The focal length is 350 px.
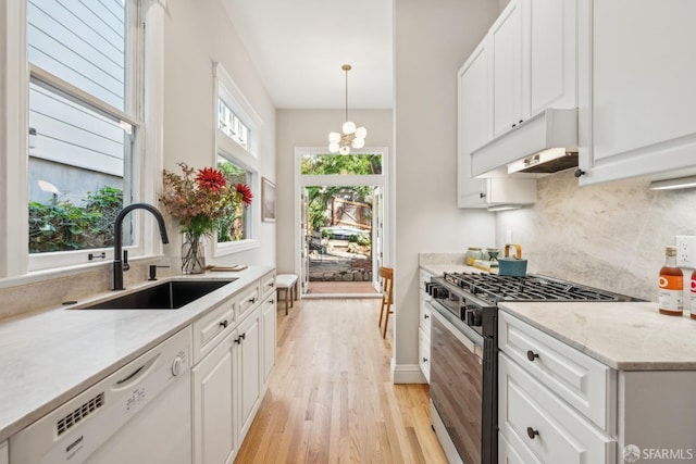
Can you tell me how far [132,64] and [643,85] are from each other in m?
2.32

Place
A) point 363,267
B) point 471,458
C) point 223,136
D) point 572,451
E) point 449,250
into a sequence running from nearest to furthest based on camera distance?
point 572,451 < point 471,458 < point 449,250 < point 223,136 < point 363,267

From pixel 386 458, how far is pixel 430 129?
2.30 m

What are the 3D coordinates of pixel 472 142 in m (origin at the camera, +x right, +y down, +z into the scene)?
(0.89, -0.64, 2.48)

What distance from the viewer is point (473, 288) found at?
1.65 meters

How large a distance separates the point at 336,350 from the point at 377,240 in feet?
10.7

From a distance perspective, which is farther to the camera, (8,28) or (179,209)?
(179,209)

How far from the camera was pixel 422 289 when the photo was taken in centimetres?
274

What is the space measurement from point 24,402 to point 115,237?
115cm

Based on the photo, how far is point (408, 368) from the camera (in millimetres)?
2785

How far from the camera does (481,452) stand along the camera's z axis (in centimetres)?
136

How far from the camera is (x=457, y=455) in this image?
1.63m

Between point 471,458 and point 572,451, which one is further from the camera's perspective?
point 471,458

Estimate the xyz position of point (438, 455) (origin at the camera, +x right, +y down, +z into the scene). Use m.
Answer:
(0.49, 1.20, 1.86)

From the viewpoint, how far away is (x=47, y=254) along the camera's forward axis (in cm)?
135

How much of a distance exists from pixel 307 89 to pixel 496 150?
3.85 m

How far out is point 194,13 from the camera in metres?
2.53

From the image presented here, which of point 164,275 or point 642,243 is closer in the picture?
point 642,243

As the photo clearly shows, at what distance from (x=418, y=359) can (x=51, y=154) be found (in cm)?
262

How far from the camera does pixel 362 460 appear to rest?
183cm

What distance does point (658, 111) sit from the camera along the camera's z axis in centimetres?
101

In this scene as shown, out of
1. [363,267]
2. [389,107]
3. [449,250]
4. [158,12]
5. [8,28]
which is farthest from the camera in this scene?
[363,267]

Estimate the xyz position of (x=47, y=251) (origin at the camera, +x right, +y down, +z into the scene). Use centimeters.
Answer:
(-119, 8, 137)
